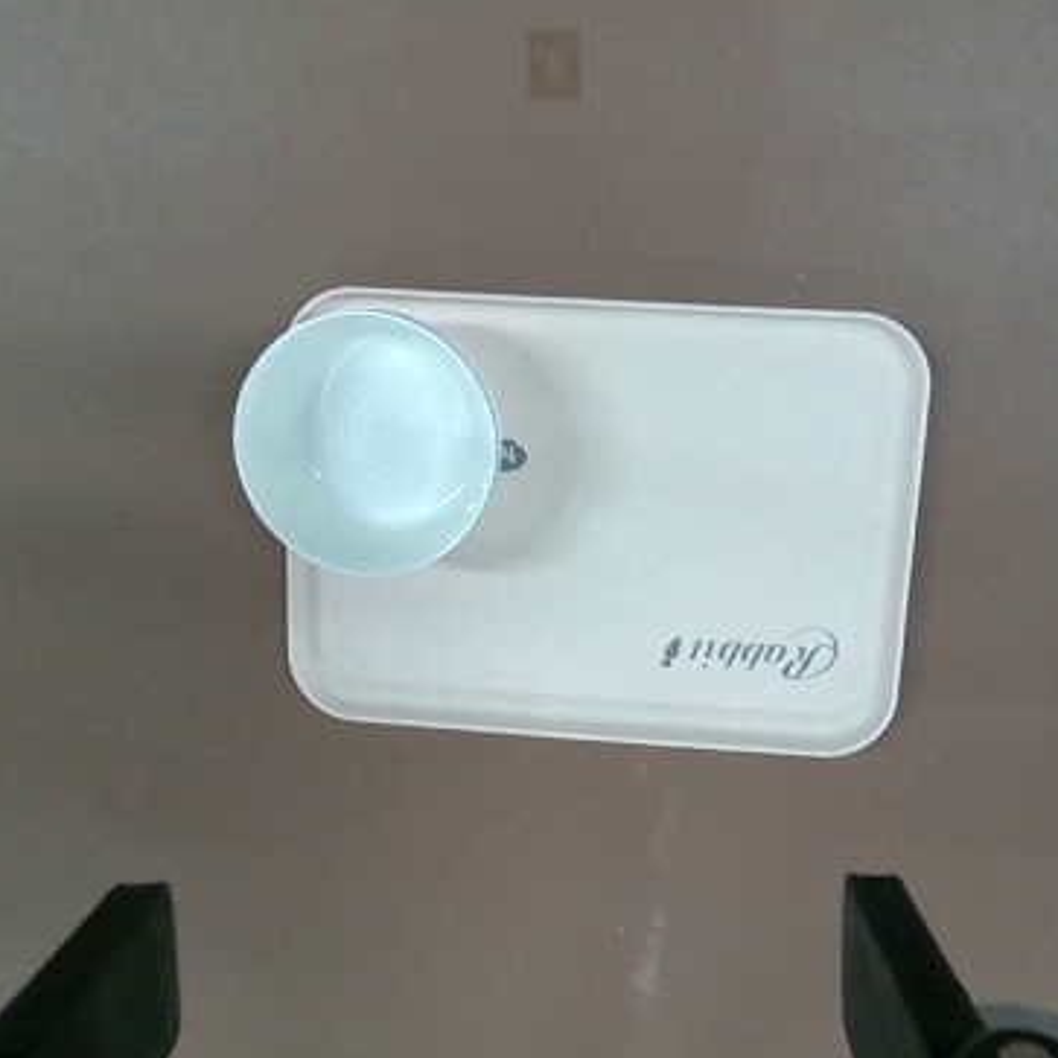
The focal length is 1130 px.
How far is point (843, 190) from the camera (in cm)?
52.0
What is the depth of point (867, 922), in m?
0.135
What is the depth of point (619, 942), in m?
0.608
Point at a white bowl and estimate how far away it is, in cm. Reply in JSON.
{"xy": [365, 424], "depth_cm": 53.9}
